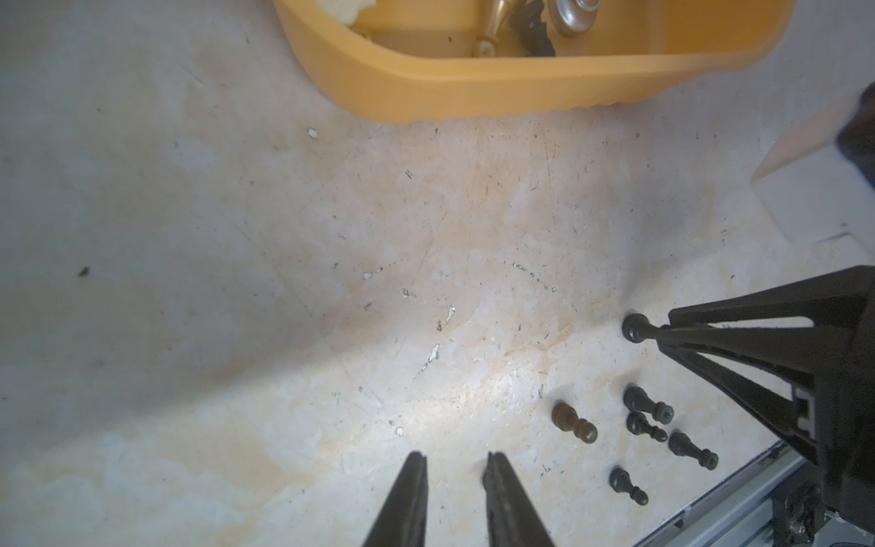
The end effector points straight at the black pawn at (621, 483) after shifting 12.4cm to the right and 12.6cm down.
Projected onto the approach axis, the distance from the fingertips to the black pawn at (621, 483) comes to 7.1cm.
